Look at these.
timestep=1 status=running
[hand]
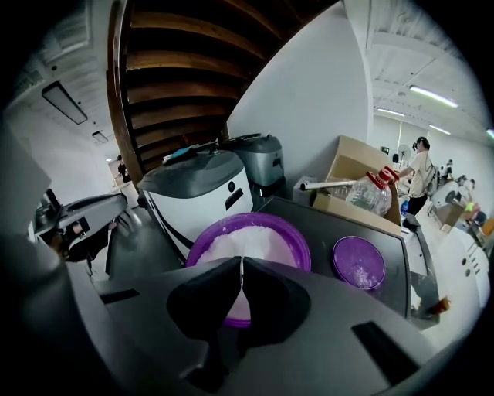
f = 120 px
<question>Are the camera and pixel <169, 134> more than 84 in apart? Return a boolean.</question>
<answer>False</answer>
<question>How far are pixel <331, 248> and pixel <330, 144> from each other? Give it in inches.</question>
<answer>43.8</answer>
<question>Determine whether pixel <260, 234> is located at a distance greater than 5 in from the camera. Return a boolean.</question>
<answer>True</answer>
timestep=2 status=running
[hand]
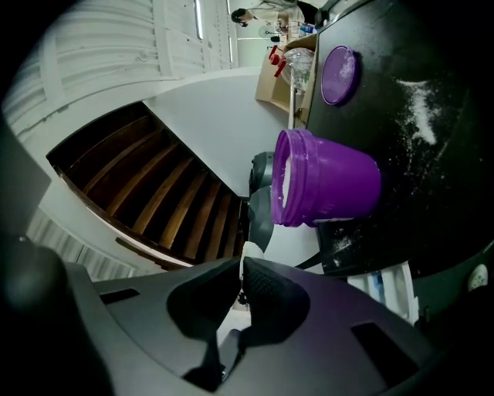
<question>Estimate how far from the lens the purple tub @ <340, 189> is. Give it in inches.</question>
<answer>4.8</answer>
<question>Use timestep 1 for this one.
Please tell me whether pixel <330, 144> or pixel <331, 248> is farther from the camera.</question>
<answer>pixel <330, 144></answer>
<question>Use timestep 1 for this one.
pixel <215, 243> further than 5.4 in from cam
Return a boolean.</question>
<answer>True</answer>
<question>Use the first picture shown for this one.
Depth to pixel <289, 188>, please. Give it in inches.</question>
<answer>56.6</answer>
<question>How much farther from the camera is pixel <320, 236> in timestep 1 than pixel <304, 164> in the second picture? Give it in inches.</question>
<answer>7.9</answer>
